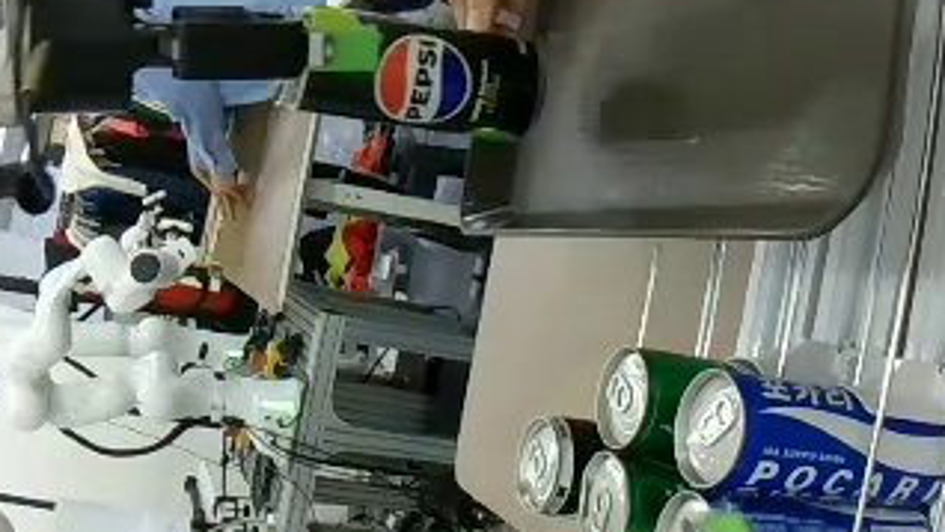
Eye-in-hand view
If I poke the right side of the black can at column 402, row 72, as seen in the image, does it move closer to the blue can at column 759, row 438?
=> No.
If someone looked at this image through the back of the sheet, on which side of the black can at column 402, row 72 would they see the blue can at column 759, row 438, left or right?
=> Left.
